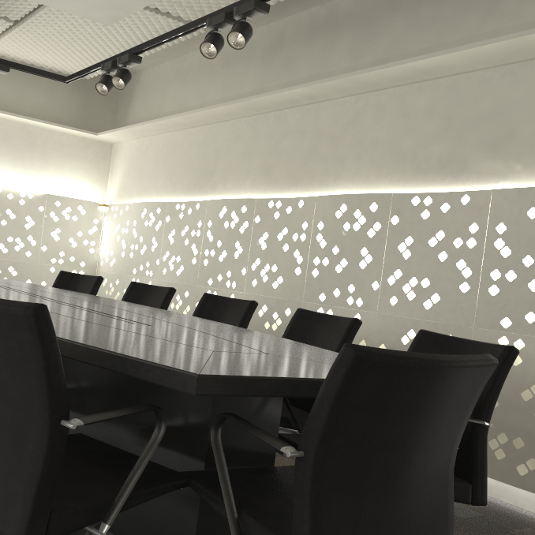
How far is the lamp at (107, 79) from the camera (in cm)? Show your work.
Edge pixels: (111, 59), (101, 94)
Real size ~ 23.0 cm
Apparent size = sqrt((111 - 101)**2 + (94 - 59)**2) = 36 px
Focal length ~ 700 px
Distance from the camera = focal length * real size / apparent size = 700 * 23.0 / 36 = 447.2 cm
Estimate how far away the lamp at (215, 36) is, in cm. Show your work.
Edge pixels: (227, 12), (206, 58)
Real size ~ 24.2 cm
Apparent size = sqrt((227 - 206)**2 + (58 - 12)**2) = 51 px
Distance from the camera = focal length * real size / apparent size = 700 * 24.2 / 51 = 332.2 cm
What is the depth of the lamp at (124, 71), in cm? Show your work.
Edge pixels: (136, 53), (116, 88)
Real size ~ 23.9 cm
Apparent size = sqrt((136 - 116)**2 + (88 - 53)**2) = 40 px
Distance from the camera = focal length * real size / apparent size = 700 * 23.9 / 40 = 418.2 cm
